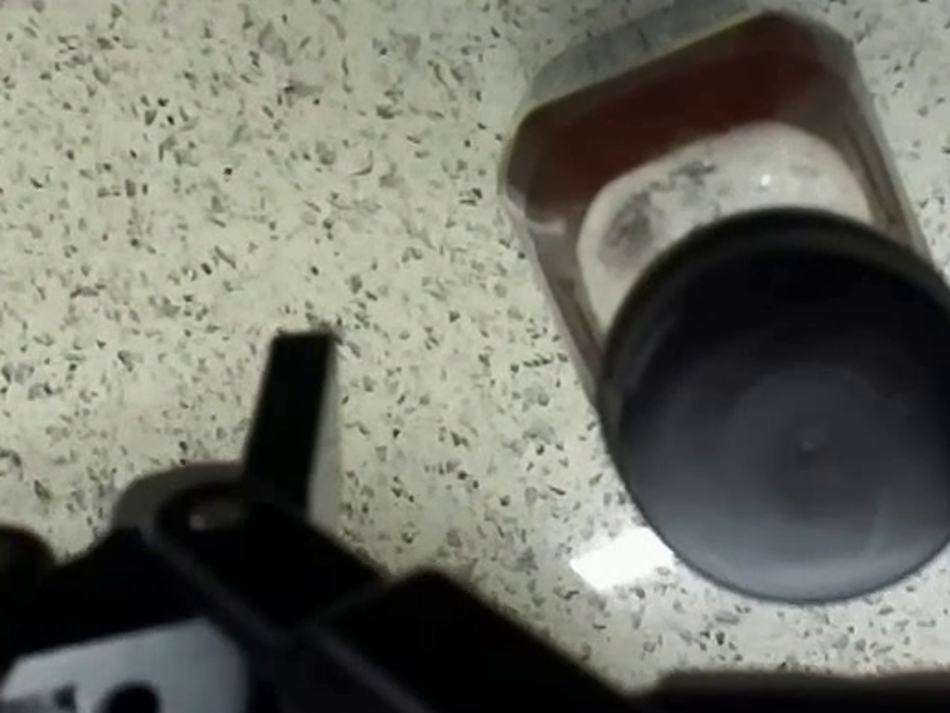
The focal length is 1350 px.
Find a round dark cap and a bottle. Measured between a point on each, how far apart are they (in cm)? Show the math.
Round dark cap: pixel (796, 412), depth ≈ 13.7 cm
Bottle: pixel (772, 342), depth ≈ 13.7 cm
Offset in the image plane ≈ 0.8 cm
Depth offset = 13.7 - 13.7 = 0.0 cm
Total distance = √(offset in the image plane² + depth offset²) = √(0.8² + 0.0²) = 0.8 cm
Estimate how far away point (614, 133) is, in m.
0.203
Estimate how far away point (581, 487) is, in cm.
36.7
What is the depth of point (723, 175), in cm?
19.0
